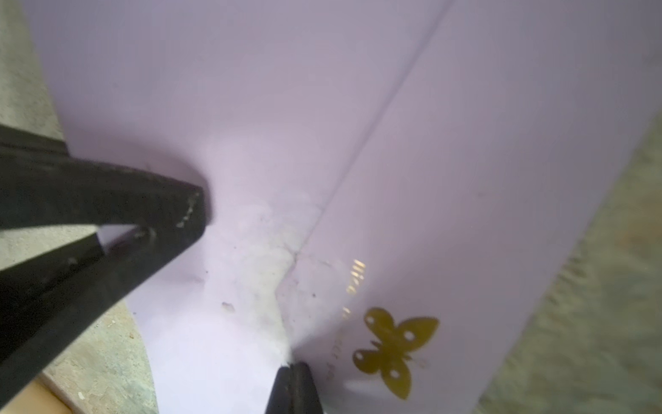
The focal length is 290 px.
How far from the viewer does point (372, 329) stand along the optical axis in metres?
0.077

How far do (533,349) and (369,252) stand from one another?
0.040 m

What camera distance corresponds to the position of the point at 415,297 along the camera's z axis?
71 millimetres

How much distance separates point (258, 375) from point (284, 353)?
0.018 metres

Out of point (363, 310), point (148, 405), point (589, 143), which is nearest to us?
point (589, 143)

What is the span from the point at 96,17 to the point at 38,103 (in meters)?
0.052

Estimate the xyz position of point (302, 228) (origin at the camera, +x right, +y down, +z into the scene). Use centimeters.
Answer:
(-0.8, 0.6, 7.5)

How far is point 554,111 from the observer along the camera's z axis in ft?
0.178

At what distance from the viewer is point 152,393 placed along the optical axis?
137 millimetres

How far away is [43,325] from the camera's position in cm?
5.3

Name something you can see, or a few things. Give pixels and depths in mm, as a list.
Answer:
- envelope (335, 77): 61 mm
- gold butterfly (394, 349): 77 mm

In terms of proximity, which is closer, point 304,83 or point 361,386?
point 304,83

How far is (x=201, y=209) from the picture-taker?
76 mm

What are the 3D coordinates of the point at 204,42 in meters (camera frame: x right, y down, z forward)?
(-0.031, -0.037, 0.067)

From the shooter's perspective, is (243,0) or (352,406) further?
(352,406)

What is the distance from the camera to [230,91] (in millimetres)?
68

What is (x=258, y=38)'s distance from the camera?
6.3 cm
